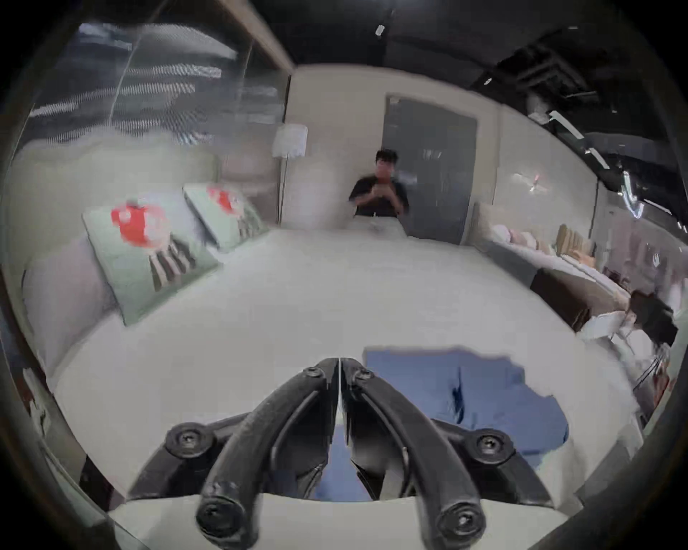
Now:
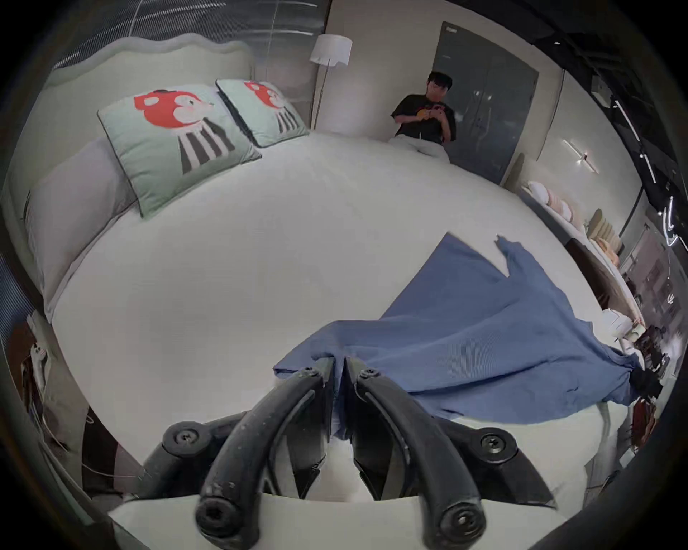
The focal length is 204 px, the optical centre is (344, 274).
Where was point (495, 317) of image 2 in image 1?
hidden
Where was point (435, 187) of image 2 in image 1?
[379, 276]
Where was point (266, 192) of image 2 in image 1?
[223, 311]
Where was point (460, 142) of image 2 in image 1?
[415, 209]
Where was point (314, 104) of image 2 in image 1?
[280, 191]
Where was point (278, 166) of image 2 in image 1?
[236, 279]
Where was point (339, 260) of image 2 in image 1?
[274, 377]
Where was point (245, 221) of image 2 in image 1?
[206, 343]
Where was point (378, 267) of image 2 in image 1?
hidden
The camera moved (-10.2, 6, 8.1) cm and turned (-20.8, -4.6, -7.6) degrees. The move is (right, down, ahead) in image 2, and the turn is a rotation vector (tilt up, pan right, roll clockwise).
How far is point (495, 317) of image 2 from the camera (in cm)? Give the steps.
In image 1: hidden, so can't triangulate
Depth by eye ≈ 21.1 cm
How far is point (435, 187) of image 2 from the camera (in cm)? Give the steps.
In image 1: (379, 276)
Lens distortion: too large to triangulate
Depth by eye ≈ 59.0 cm
